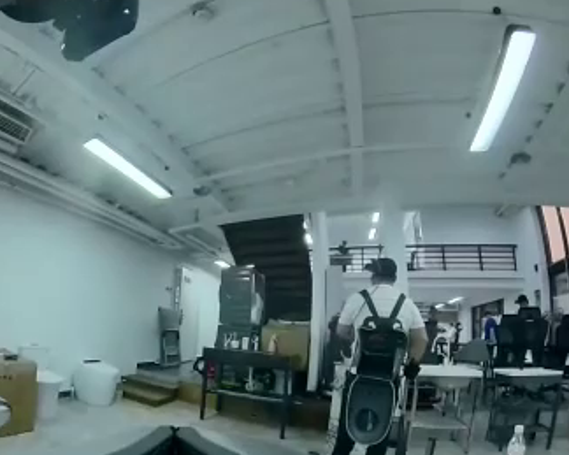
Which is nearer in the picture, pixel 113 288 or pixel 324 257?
pixel 113 288

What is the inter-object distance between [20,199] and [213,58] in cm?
254.4

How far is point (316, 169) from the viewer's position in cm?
325.7

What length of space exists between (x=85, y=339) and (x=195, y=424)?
1.885 metres

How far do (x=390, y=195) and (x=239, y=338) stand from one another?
8.203 ft

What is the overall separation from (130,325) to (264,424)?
253.0cm

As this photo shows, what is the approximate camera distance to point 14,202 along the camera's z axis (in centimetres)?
198.3

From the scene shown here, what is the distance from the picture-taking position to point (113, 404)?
2.194m

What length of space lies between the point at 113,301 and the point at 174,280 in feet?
5.435

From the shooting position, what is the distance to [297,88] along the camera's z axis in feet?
7.218

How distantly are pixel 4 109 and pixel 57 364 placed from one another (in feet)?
9.499

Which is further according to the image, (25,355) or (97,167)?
(97,167)

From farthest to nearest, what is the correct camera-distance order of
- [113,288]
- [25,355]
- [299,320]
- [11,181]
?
[299,320] > [113,288] > [11,181] > [25,355]

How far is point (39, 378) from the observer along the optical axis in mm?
1468

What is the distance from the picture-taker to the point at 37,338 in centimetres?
188.7

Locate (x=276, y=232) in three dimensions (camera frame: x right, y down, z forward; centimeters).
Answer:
(-11.9, 8.0, 430.0)

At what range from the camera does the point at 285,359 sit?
99.15 inches

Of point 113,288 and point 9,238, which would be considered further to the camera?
point 113,288

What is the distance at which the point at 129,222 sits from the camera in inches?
129.40

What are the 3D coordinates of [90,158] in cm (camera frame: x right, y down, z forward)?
(-203.1, -89.5, 245.0)

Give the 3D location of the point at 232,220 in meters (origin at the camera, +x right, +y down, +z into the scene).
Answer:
(-0.728, -0.114, 3.864)

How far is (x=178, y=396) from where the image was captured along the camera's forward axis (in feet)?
9.570

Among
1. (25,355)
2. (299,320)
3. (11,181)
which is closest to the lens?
(25,355)
